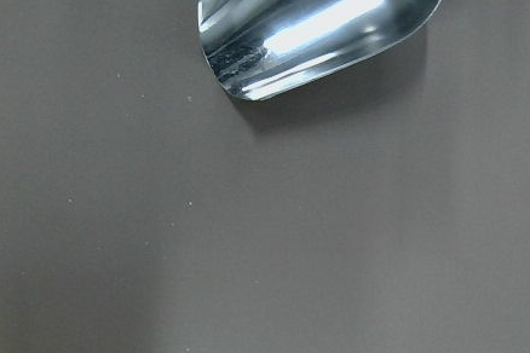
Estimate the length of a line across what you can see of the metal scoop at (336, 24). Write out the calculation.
Actual size ≈ 12.6 cm
Opposite edges: (199, 24), (421, 24)
Size in the image = 421 - 199 = 222 px
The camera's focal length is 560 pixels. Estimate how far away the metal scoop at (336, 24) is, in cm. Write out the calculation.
Depth = focal length × actual size / size in the image = 560 × 12.6 / 222 = 31.8 cm
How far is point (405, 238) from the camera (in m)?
0.34
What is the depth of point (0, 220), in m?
0.33
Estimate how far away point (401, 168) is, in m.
0.34
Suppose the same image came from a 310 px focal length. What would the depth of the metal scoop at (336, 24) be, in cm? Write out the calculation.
Depth = focal length × actual size / size in the image = 310 × 12.6 / 222 = 17.6 cm
